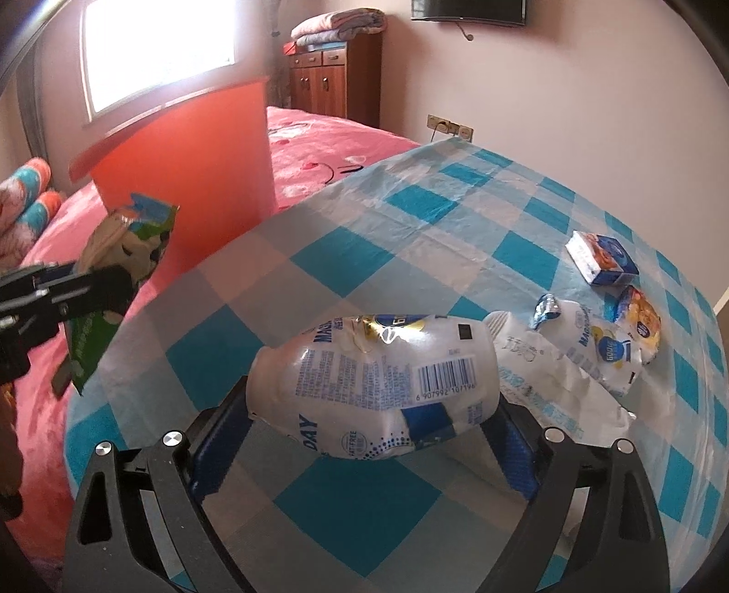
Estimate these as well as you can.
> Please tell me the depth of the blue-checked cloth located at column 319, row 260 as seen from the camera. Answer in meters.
0.200 meters.
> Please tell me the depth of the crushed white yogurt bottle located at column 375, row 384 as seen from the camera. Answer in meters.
0.087 meters.
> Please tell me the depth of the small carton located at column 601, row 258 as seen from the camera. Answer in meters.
0.183 meters.
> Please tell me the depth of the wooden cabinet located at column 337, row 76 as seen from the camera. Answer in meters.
1.516 meters.
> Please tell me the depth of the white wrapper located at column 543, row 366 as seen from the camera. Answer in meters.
0.126 meters.
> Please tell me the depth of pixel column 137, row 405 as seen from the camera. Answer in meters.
0.120 meters.
